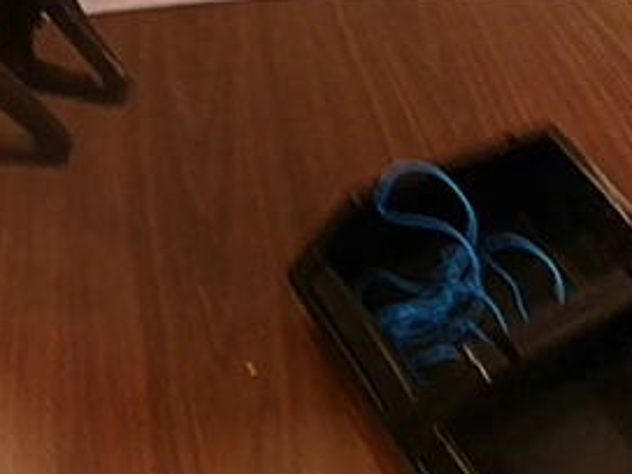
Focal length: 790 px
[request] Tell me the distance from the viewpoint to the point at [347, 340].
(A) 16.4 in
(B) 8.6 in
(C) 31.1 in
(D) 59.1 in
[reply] (A)
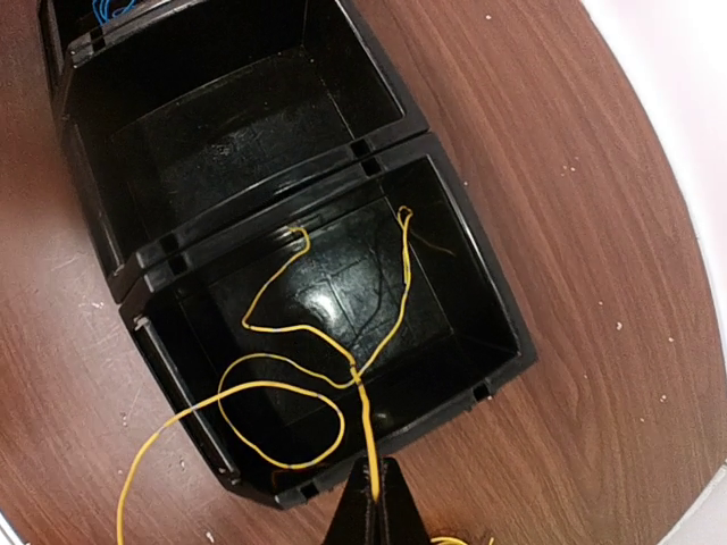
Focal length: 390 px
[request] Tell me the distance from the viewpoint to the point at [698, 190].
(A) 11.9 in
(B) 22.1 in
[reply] (A)
